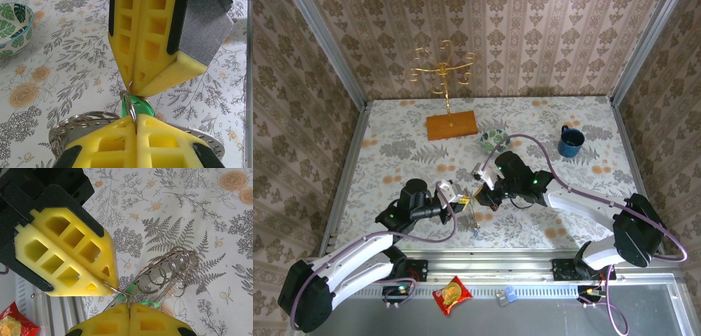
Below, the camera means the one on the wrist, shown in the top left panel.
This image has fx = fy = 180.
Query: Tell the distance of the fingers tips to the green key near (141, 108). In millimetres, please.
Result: 9 millimeters
